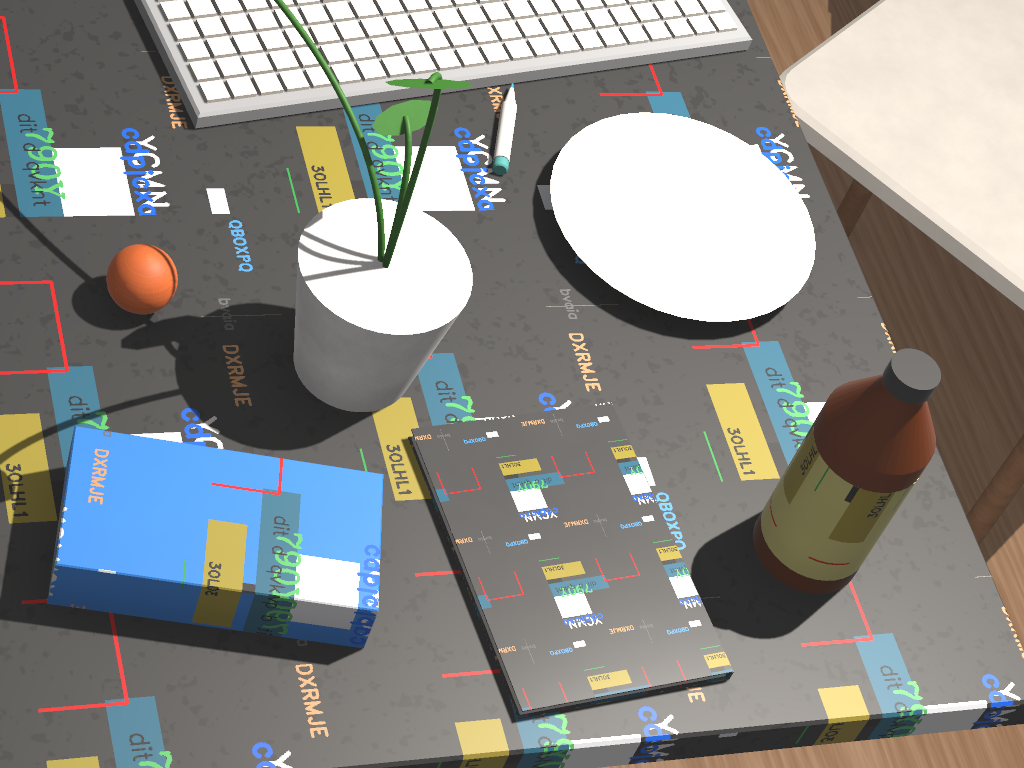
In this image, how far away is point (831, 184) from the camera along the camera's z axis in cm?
298.9

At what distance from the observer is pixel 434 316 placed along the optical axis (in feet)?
4.649

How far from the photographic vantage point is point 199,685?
1.334 meters

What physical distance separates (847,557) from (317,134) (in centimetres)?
45.6

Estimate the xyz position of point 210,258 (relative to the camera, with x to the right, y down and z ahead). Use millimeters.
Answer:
(-189, -79, 1527)

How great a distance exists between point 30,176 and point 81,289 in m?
0.095

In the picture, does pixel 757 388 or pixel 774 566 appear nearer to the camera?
pixel 774 566

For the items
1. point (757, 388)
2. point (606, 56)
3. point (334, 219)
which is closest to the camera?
point (334, 219)

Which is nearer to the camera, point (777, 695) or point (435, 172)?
point (777, 695)

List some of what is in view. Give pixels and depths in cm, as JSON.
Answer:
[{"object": "ball", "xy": [142, 279], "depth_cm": 145.2}, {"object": "pen", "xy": [505, 134], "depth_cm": 164.9}]

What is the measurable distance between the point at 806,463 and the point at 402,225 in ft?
0.914

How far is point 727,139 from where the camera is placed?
1.695 metres

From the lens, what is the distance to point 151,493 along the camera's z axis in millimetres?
1355

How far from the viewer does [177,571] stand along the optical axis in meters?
1.328

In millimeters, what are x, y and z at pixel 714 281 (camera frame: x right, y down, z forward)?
(135, -68, 1624)

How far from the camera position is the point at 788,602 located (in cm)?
147.7

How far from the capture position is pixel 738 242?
1.653 m

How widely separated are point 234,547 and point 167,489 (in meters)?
0.052
